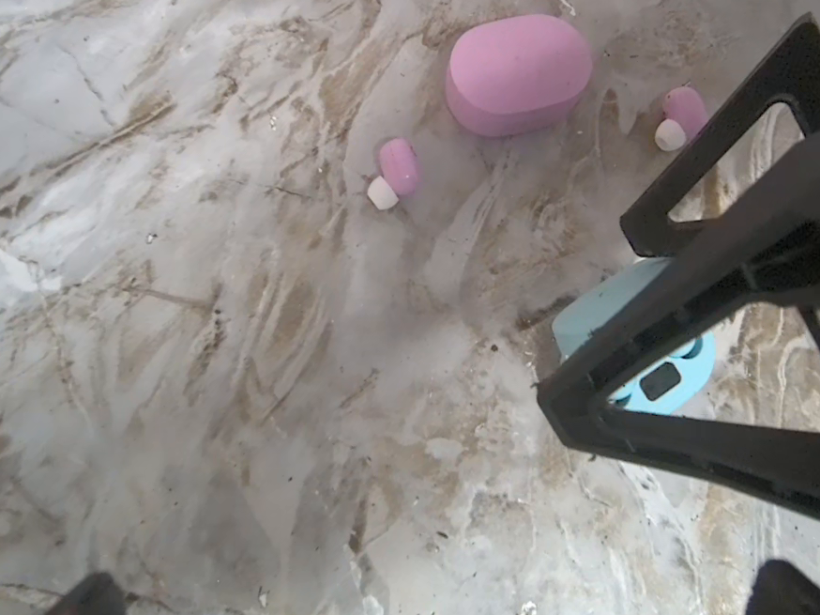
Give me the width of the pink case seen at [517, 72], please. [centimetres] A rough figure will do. 4 centimetres
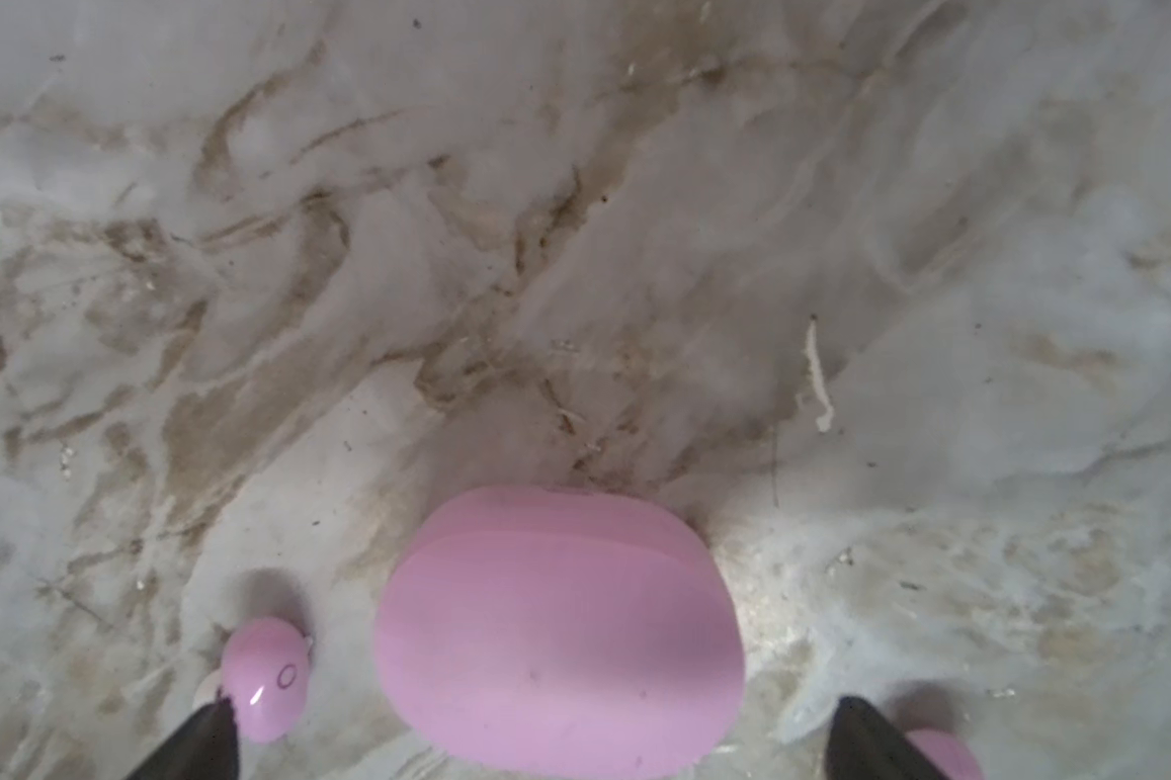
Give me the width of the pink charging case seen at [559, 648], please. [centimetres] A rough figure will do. 6 centimetres
